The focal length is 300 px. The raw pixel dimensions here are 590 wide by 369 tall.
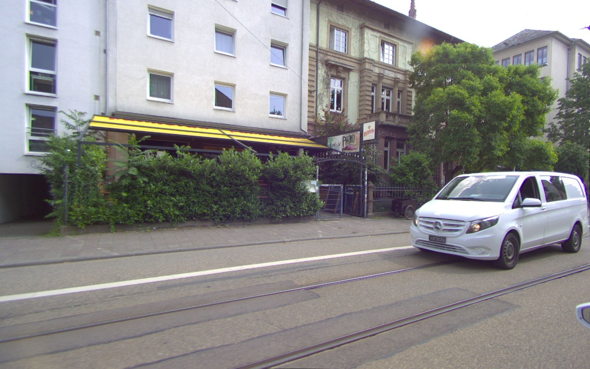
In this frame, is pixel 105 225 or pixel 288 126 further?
pixel 288 126

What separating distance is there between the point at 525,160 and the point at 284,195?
15081 millimetres

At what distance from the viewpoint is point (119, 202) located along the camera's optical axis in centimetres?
884

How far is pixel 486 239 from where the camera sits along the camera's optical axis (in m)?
5.92

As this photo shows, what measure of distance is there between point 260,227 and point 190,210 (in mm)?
2292

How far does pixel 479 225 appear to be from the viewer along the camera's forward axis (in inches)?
238

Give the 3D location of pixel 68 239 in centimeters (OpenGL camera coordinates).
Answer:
(-568, -125, -749)

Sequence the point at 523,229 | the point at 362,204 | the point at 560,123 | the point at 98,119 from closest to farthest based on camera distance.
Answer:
1. the point at 523,229
2. the point at 98,119
3. the point at 362,204
4. the point at 560,123

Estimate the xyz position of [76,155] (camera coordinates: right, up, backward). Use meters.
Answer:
(-6.62, 0.91, -9.06)

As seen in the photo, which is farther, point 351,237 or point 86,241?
point 351,237

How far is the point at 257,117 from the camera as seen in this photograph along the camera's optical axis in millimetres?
17137

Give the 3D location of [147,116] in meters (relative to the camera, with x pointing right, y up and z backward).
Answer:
(-6.82, 3.06, -13.76)

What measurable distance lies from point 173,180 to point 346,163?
323 inches

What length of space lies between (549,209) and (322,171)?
10.7 metres

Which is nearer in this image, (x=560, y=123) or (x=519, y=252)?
(x=519, y=252)

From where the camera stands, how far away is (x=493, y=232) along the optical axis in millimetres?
5874

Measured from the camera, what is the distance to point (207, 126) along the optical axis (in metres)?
14.9

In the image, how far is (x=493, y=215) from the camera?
5.95m

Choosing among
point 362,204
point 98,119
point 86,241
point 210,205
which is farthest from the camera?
point 362,204

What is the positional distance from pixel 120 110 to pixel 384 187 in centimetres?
1337

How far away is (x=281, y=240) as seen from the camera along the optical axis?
842 centimetres

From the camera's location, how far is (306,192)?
39.1 feet

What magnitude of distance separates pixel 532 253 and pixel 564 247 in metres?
1.68
